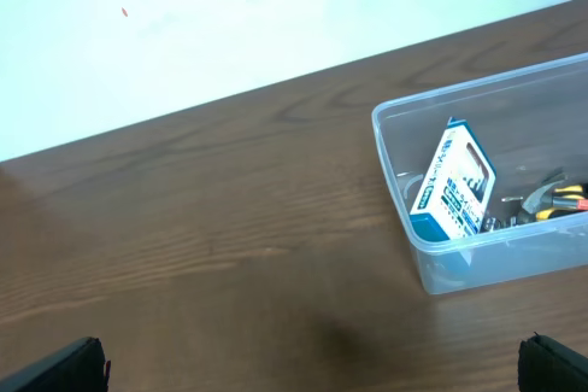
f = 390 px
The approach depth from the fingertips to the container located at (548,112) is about 14.1 inches.
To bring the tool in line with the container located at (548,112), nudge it right.
